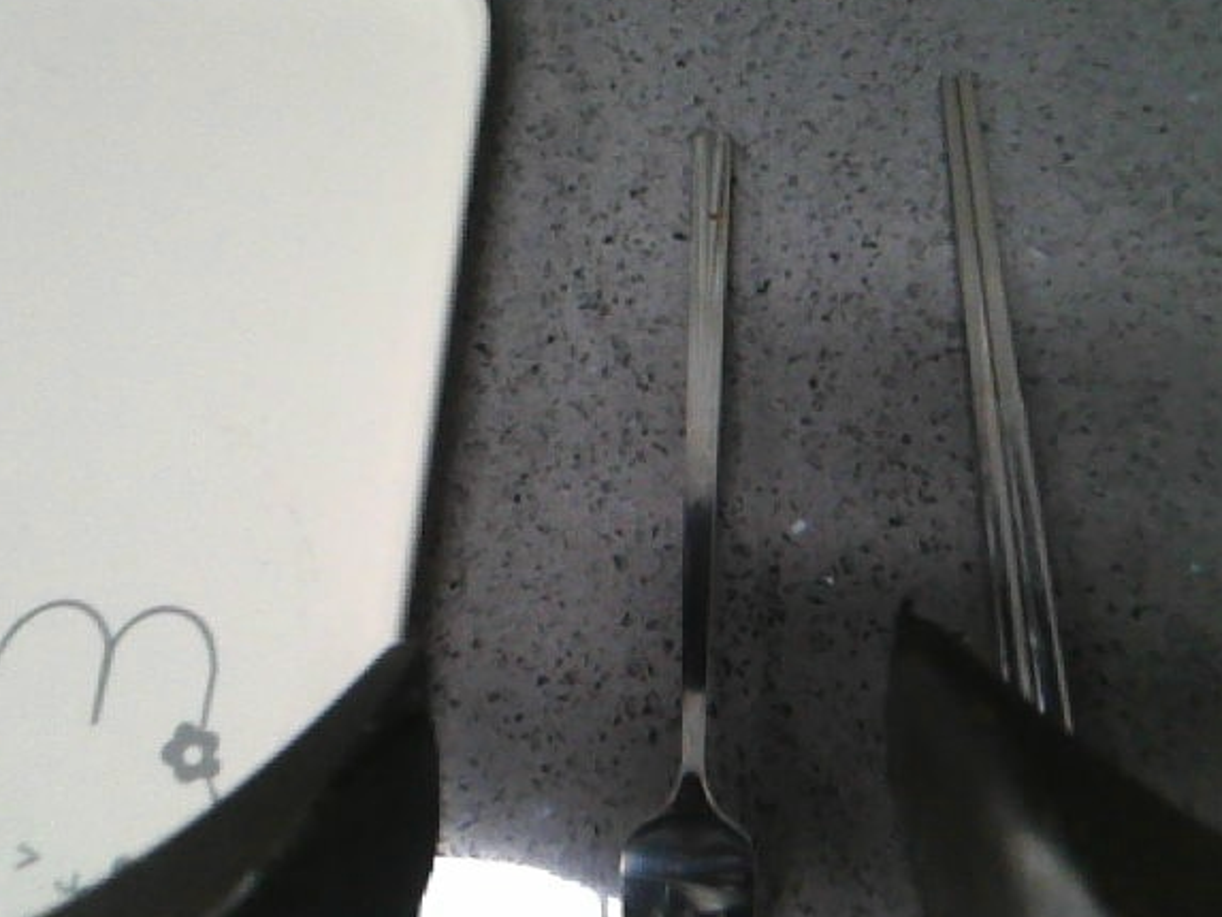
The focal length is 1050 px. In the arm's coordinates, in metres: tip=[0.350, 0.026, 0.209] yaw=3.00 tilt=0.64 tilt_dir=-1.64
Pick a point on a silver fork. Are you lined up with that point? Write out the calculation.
Silver fork: pixel (687, 866)
Where the gripper would land if lowered vertically: (694, 714)
Gap right in the picture ≈ -0.002 m
Gap up in the picture ≈ -0.027 m
Picture right, in the arm's axes = (cos(yaw), sin(yaw)) = (cos(3.00), sin(3.00)) = (-0.990, 0.141)
Picture up, in the arm's axes = (-sin(yaw), cos(yaw)) = (-0.141, -0.990)
Move = gap right × picture right + gap up × picture up = -0.002 × (-0.990, 0.141) + (-0.027) × (-0.141, -0.990) = (0.006, 0.026) m
New position = tip + move = (0.350, 0.026) + (0.006, 0.026) = (0.356, 0.052) m
Distance to move = √(0.006² + 0.026²) = 0.027 m
Lined up (within 0.02 m)? 0.027 ≥ 0.02, so no
